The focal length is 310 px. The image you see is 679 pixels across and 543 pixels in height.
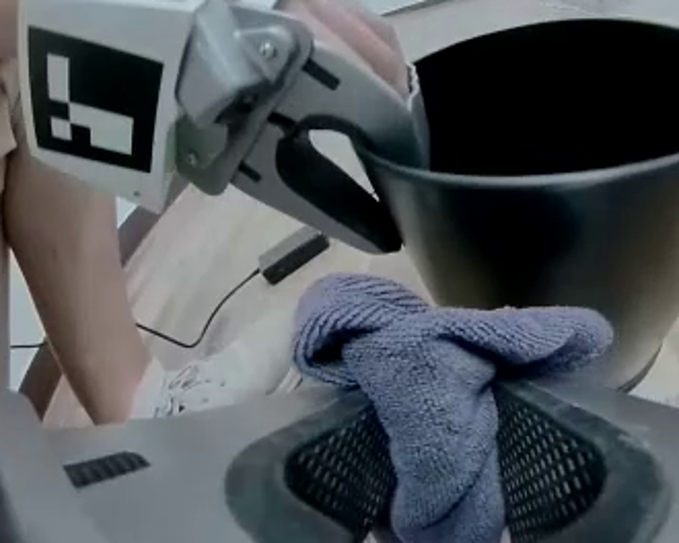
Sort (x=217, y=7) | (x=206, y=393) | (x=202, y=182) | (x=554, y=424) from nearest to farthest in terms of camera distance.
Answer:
1. (x=554, y=424)
2. (x=217, y=7)
3. (x=202, y=182)
4. (x=206, y=393)

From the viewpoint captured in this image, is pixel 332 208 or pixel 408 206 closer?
pixel 408 206

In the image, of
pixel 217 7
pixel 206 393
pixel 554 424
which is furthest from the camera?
pixel 206 393

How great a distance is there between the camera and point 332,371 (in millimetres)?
88

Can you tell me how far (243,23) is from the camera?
0.10 metres

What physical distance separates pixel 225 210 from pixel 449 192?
0.83 meters

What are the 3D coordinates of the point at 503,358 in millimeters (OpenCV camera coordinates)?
(44, 27, 80)

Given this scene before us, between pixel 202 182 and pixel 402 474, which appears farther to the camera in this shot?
pixel 202 182

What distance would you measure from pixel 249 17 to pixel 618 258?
6.35 inches

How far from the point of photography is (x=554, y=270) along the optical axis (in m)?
0.10

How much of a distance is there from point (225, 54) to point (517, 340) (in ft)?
0.42

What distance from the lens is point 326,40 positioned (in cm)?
10.7

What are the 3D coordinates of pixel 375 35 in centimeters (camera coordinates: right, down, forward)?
(1.0, -11.2, 12.6)

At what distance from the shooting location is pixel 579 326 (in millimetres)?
81

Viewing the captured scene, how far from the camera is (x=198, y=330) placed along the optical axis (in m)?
0.56

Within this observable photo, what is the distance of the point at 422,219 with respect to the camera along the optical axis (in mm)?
120

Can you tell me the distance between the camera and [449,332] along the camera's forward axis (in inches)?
3.08

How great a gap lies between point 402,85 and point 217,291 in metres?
0.56

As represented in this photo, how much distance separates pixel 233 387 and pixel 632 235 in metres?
0.37

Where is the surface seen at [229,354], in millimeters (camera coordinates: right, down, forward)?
(-128, 96, 377)

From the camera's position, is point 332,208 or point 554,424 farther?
point 332,208

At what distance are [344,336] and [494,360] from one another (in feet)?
0.14

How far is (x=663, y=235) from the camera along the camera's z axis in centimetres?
6.9
